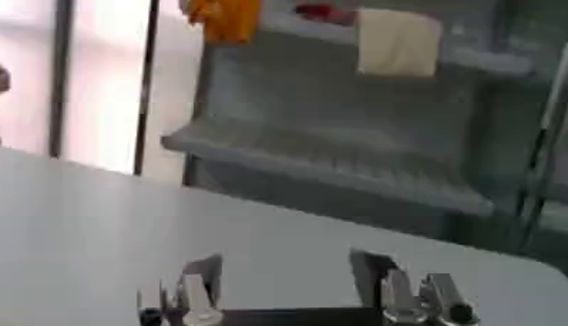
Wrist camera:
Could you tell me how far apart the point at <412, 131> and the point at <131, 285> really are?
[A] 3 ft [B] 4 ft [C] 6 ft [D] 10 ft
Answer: [B] 4 ft
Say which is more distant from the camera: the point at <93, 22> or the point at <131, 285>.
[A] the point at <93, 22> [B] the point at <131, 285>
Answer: [A] the point at <93, 22>
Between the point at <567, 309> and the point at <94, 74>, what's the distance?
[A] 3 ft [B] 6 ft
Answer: [B] 6 ft
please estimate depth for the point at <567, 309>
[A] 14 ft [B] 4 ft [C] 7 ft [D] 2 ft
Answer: [D] 2 ft
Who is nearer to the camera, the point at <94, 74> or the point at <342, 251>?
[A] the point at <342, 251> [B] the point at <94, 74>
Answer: [A] the point at <342, 251>
